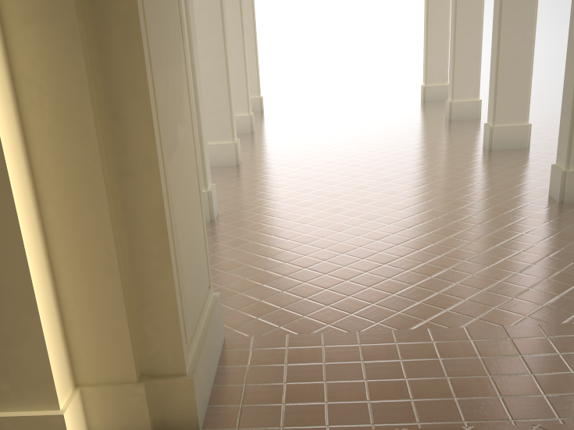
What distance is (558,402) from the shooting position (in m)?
4.53

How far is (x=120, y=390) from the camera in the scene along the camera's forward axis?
4.21 m

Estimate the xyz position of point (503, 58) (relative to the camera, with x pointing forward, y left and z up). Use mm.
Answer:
(12549, -3764, 2692)

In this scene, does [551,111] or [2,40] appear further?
[551,111]

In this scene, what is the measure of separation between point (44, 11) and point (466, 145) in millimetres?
10938

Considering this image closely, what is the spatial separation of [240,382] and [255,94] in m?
16.1

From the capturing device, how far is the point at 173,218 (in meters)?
4.26

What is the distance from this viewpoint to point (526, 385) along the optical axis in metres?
4.76

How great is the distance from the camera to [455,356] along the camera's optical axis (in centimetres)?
525

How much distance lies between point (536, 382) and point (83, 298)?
3164 millimetres

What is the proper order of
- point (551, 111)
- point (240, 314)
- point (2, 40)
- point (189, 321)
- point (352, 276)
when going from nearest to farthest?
point (2, 40), point (189, 321), point (240, 314), point (352, 276), point (551, 111)

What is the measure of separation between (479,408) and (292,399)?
1.28m

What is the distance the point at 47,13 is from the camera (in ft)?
12.0

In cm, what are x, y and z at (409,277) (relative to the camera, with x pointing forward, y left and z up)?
(694, -124, -64)

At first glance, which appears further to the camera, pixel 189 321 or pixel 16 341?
pixel 189 321

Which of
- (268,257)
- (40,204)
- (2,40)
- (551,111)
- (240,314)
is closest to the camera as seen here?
(2,40)

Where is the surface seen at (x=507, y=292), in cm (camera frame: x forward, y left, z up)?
(642, -206, -73)

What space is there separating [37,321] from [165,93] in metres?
1.57

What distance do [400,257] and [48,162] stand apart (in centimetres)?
454

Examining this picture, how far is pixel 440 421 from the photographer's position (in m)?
4.37

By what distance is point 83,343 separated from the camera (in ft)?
13.7

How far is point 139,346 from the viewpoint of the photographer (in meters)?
4.27
